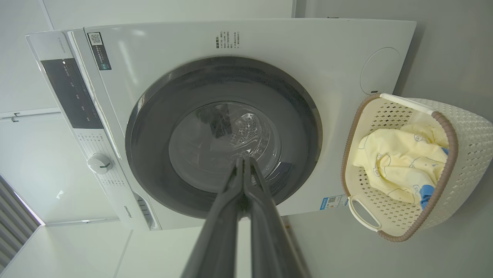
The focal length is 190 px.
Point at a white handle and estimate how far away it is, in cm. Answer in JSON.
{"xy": [413, 104], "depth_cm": 31.9}
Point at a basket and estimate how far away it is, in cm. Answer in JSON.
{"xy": [387, 111], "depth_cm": 43.7}
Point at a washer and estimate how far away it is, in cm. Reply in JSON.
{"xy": [185, 95], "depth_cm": 39.1}
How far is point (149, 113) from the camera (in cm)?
38.6
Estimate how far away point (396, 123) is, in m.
0.45
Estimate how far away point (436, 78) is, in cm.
39.7
